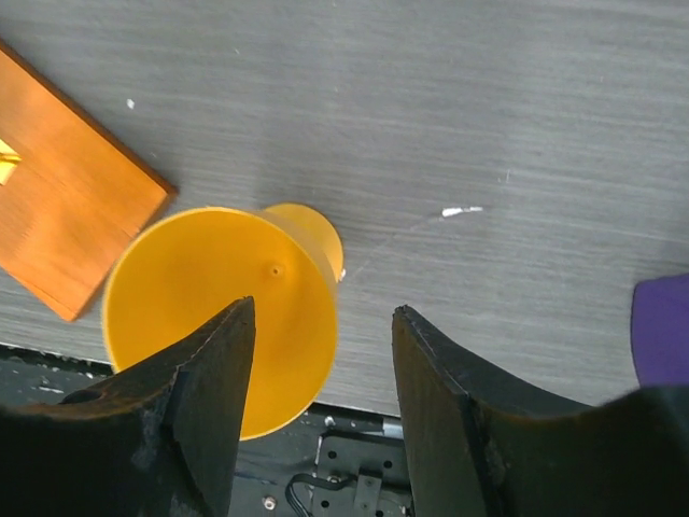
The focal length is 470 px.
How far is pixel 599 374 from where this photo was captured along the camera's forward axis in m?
0.323

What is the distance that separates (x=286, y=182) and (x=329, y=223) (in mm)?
40

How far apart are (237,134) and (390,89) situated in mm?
105

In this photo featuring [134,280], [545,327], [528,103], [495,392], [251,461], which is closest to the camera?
[495,392]

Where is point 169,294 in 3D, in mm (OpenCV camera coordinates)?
(-68, 14, 179)

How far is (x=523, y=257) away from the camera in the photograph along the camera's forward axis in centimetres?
31.4

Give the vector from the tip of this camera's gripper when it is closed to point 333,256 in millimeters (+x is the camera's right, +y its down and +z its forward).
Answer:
(0, -18, 161)

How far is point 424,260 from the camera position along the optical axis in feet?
1.044

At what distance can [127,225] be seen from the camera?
0.998ft

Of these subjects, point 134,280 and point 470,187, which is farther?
point 470,187

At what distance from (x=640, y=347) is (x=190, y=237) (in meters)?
0.296

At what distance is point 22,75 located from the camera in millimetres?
294

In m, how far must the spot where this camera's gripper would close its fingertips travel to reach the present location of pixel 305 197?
0.178

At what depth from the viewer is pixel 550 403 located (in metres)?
0.073

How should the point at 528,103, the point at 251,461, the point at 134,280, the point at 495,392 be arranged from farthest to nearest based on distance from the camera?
the point at 251,461
the point at 528,103
the point at 134,280
the point at 495,392

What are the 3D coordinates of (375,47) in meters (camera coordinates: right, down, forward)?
(0.019, -0.135, 0.299)

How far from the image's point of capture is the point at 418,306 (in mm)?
323

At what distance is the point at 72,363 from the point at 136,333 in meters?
0.226

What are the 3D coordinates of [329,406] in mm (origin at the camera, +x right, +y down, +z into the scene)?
(-11, 109, 341)

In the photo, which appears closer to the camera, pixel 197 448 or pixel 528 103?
pixel 197 448

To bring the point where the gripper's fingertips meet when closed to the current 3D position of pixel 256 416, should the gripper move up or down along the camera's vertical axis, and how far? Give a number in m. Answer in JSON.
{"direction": "down", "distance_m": 0.040}

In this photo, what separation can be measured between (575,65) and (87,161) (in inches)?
12.53

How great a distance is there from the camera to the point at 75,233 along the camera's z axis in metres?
0.307

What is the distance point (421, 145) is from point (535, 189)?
0.261ft

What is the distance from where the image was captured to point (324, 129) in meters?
0.309

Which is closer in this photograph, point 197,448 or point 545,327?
point 197,448

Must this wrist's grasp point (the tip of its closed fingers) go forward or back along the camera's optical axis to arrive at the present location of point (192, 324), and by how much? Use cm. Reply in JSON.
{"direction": "forward", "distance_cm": 4.3}
